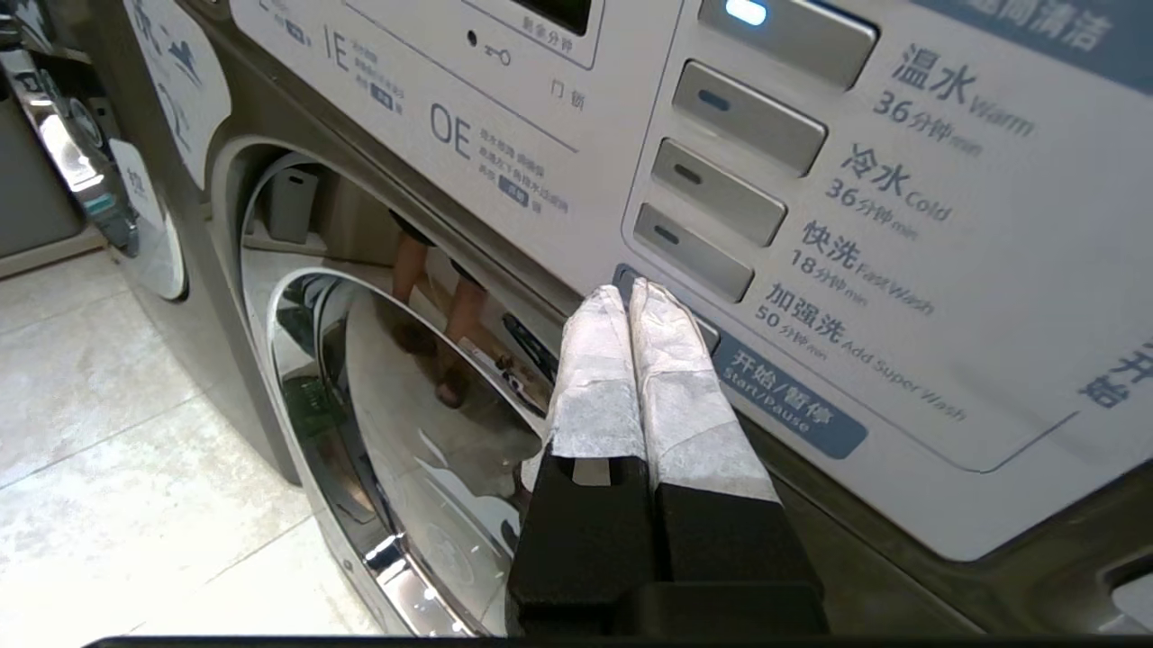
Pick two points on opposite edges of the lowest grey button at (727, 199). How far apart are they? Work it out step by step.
Physical size ≈ 2.9 cm
Edge pixels: (656, 159), (777, 228)
Size in pixels = √((777 - 656)² + (228 - 159)²) = 139 px
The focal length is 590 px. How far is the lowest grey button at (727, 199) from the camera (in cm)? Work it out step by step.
Distance from the camera = focal length × physical size / size in pixels = 590 × 2.9 / 139 = 12.3 cm
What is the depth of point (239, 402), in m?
0.992
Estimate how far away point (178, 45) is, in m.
0.328
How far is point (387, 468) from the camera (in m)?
0.541
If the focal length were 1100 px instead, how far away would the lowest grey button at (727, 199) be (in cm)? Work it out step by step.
Distance from the camera = focal length × physical size / size in pixels = 1100 × 2.9 / 139 = 22.9 cm
